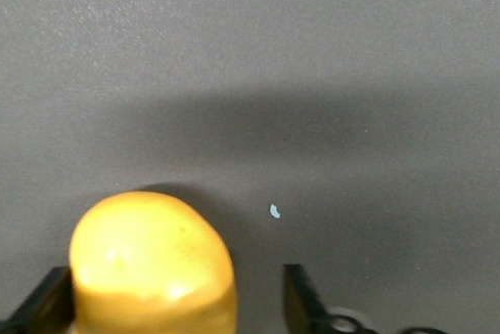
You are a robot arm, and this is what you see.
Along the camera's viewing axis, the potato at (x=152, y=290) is 12.9 cm out.
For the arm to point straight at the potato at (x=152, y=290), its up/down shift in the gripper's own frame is 1.8 cm up.
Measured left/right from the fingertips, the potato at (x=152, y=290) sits 0.6 cm left.
